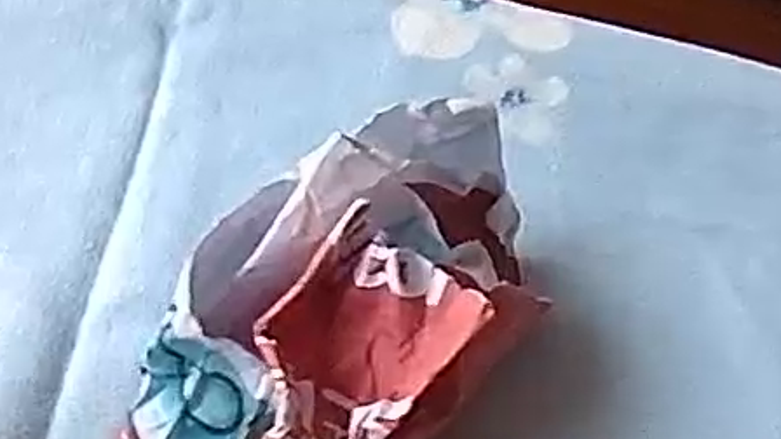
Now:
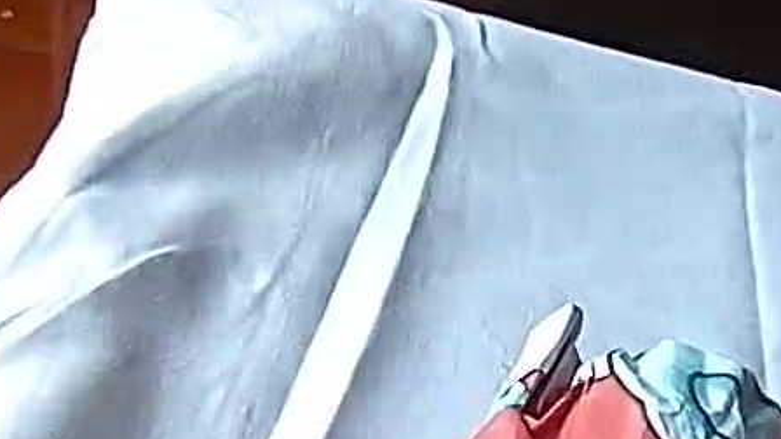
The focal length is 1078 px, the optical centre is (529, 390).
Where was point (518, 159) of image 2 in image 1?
out of view
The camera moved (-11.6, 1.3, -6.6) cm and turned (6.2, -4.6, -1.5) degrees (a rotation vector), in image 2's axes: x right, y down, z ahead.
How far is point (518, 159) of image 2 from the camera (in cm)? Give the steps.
In image 1: out of view, so can't triangulate
Depth ≈ 26.7 cm
